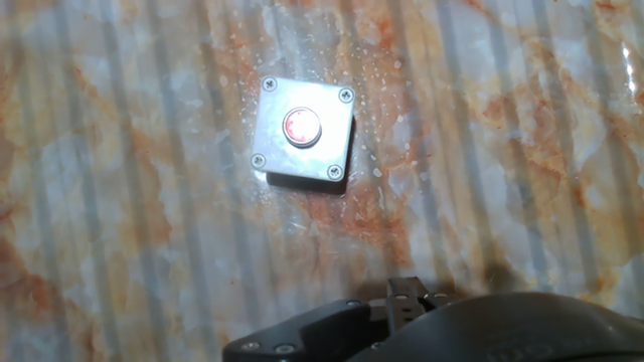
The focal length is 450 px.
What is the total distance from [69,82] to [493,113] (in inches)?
16.01

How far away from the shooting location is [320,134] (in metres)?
0.35

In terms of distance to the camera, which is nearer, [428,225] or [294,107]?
[294,107]

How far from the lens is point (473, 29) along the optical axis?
0.44 meters

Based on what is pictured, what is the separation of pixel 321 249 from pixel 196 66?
0.21m

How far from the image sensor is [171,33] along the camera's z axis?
0.44 metres

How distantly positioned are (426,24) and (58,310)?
17.43 inches

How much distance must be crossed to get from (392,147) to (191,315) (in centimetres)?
24.9

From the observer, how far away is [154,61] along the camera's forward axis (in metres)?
0.44

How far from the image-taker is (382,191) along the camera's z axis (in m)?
0.43

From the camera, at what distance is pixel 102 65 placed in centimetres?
43.9

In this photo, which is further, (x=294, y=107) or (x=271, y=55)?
(x=271, y=55)

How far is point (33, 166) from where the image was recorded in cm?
43.8

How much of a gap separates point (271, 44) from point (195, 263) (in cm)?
22.2

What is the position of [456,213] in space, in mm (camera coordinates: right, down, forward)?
(121, 29, 432)

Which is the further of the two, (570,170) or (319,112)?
(570,170)

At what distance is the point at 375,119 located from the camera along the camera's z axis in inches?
17.13

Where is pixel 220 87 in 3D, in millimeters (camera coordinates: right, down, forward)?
(-103, -91, 437)

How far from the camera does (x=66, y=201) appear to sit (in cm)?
43.7

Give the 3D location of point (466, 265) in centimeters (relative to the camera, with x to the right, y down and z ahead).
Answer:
(13.0, 7.9, 43.1)

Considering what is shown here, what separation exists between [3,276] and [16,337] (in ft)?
0.20
